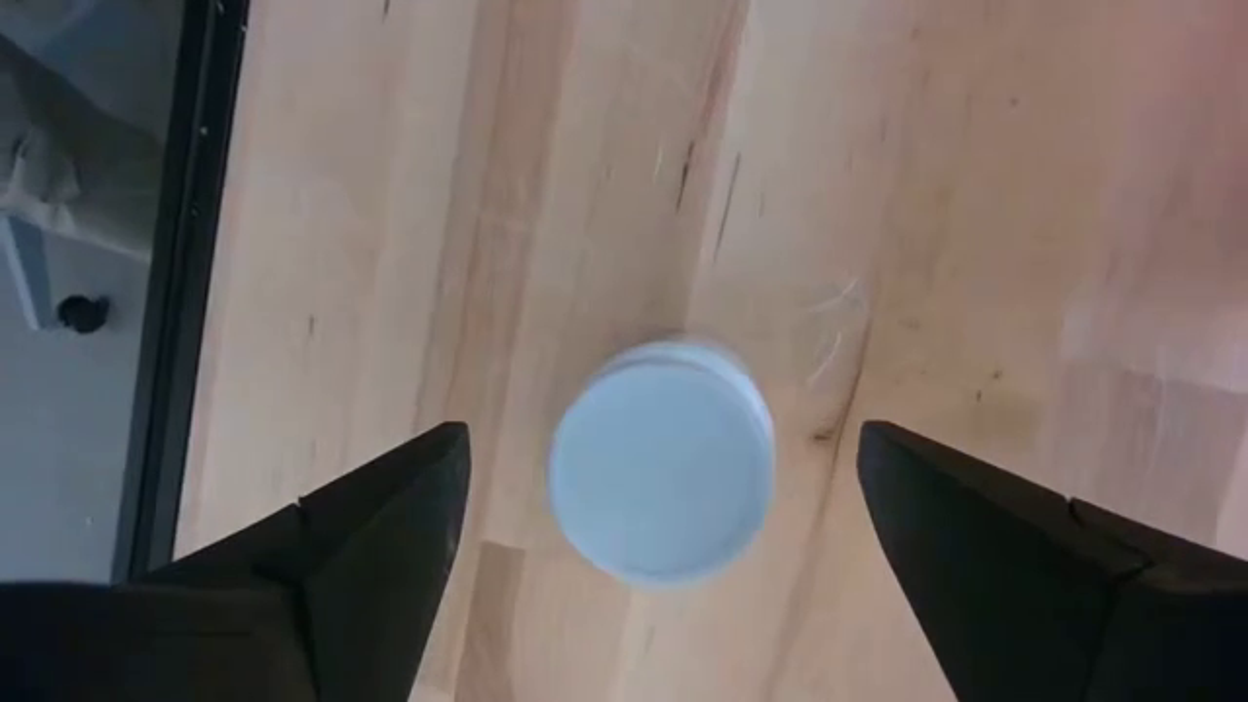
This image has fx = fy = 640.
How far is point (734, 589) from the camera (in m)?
0.168
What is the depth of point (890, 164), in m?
0.157
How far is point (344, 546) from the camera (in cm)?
6.5
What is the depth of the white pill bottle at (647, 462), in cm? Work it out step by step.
True span ≈ 3.5 cm
Edge pixels: (550, 462), (773, 462)
Span in the image = 773 - 550 = 223 px
Depth = focal length × true span / span in the image = 640 × 3.5 / 223 = 10.0 cm
